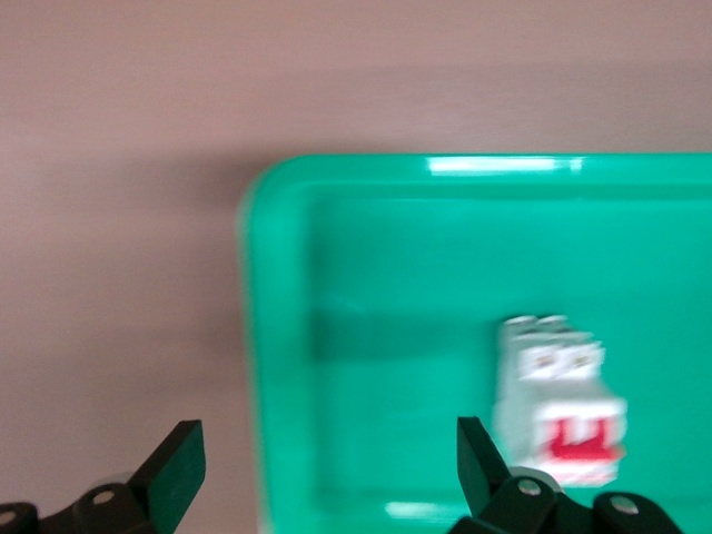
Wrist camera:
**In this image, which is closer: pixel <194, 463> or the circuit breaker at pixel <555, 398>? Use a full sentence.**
Comparing pixel <194, 463> and the circuit breaker at pixel <555, 398>, the smaller distance from the camera belongs to pixel <194, 463>.

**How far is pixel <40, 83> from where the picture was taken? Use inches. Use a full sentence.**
Pixel <40, 83> has a depth from the camera of 9.2 in.

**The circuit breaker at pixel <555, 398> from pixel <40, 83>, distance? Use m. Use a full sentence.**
The 3D distance between the circuit breaker at pixel <555, 398> and pixel <40, 83> comes to 0.313 m.

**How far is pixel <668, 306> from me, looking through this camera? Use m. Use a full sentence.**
Along the camera's viewing axis, pixel <668, 306> is 0.248 m out.

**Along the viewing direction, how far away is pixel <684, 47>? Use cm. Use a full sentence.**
Pixel <684, 47> lies at roughly 21.5 cm from the camera.

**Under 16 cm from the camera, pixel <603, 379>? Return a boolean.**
false

